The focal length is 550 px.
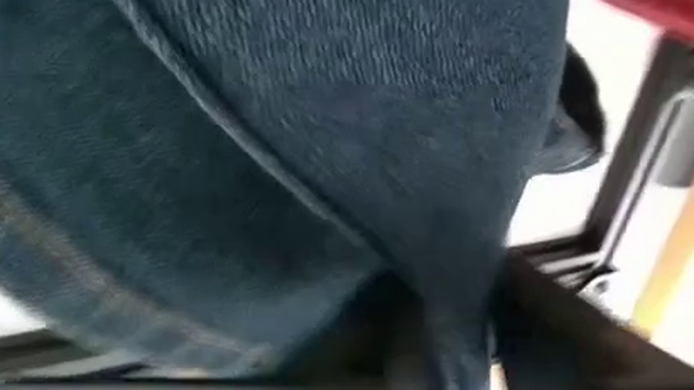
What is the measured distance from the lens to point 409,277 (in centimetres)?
8.8

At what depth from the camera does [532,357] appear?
7.3 centimetres

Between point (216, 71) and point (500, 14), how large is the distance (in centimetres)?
4.8

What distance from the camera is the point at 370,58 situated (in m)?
0.088

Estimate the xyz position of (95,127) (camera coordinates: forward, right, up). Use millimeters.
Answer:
(94, -41, 11)

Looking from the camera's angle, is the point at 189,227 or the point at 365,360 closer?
the point at 365,360

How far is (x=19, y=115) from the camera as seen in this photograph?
92 mm

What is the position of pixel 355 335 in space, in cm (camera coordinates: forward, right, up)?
(6.9, 0.1, -1.7)

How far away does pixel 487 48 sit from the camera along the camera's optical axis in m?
0.093

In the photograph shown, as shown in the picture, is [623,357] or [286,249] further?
[286,249]

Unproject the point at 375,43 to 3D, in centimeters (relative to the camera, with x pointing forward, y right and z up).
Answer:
(8.7, 0.5, 2.4)

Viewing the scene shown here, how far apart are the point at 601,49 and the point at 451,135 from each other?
0.197 meters

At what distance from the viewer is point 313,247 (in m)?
0.107

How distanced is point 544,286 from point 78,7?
83mm

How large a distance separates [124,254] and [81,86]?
0.102ft

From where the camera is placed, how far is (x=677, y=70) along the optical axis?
26.9cm

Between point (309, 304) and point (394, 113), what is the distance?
4.4 cm

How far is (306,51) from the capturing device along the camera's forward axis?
8.6 cm

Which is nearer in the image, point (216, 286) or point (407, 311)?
point (407, 311)

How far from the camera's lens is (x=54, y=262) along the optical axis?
0.104 meters
